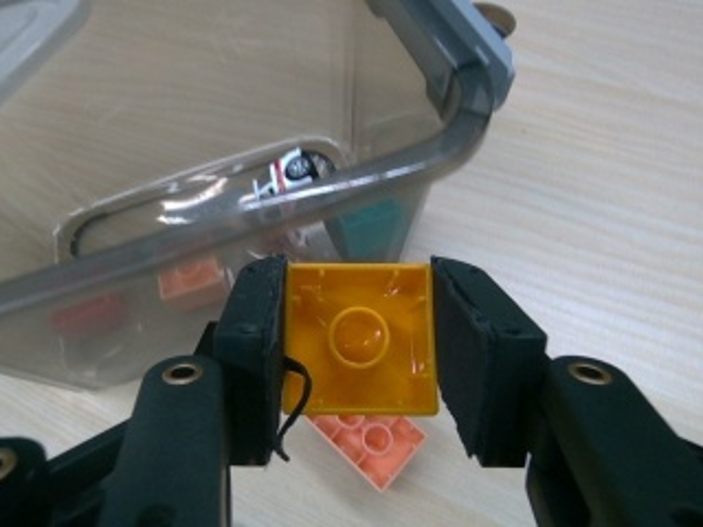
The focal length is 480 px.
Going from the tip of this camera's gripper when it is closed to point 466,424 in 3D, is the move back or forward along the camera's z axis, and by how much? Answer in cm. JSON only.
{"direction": "back", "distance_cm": 3.0}

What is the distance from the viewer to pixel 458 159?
14.9 centimetres

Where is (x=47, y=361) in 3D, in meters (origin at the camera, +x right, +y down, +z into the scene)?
(-0.123, 0.039, 0.183)

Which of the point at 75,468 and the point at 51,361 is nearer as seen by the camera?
the point at 75,468

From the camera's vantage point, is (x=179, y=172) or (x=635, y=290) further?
(x=179, y=172)

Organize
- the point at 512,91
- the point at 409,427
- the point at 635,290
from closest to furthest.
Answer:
the point at 409,427 < the point at 635,290 < the point at 512,91

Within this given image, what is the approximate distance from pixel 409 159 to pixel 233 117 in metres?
0.223

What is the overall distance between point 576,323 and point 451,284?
193mm

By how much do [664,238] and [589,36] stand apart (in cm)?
17.5

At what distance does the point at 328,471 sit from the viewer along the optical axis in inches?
8.85

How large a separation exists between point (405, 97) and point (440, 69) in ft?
0.126

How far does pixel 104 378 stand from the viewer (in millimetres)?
223

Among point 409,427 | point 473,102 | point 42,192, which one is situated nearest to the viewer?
point 473,102

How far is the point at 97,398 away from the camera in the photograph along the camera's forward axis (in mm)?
242

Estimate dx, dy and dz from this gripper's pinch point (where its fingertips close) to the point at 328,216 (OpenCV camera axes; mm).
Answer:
(-8, -21, 32)

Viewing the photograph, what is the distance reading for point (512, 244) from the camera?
28.0 cm

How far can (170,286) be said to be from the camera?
0.547 ft

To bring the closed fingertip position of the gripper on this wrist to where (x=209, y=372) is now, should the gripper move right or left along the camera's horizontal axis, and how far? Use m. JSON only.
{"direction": "left", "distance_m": 0.022}

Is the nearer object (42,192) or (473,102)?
(473,102)

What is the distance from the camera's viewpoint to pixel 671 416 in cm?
23.4

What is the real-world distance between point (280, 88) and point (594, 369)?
0.972 feet

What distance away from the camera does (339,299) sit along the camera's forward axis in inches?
4.23

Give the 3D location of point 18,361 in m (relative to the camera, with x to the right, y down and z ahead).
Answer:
(-0.129, 0.038, 0.175)

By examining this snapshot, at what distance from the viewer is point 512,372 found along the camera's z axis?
0.076 m

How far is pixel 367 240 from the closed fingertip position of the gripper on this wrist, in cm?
10.0

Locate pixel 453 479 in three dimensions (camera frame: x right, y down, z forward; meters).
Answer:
(0.047, 0.099, 0.222)

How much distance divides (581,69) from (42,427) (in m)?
0.406
